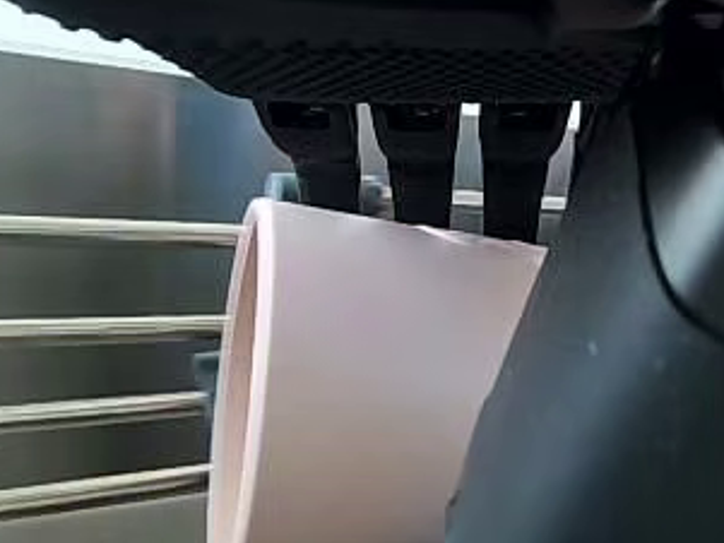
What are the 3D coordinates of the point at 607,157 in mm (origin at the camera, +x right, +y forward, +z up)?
(27, 77, 13)

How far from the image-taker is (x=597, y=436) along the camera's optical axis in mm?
79

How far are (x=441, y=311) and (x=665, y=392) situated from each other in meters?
0.06

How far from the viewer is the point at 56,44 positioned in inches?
11.10

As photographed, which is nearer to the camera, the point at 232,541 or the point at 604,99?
the point at 604,99

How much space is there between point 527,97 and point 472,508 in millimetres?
56

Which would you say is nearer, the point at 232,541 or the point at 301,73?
the point at 301,73

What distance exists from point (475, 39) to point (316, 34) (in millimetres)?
15

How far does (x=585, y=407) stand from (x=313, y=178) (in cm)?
8.6

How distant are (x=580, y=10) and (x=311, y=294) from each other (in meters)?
0.07

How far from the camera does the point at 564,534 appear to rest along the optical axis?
0.282ft

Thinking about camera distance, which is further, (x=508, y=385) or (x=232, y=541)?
(x=232, y=541)

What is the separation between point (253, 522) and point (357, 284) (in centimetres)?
4.2

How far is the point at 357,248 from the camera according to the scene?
0.428ft

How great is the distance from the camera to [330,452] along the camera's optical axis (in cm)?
12.2

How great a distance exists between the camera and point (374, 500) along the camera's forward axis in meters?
0.12

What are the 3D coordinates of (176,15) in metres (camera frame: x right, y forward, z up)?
(-0.016, 0.067, 0.023)

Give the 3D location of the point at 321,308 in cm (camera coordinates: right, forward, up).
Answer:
(-0.6, 12.3, -0.6)

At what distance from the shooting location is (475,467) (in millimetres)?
101

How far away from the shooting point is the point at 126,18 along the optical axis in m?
0.07

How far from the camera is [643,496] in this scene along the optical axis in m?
0.08
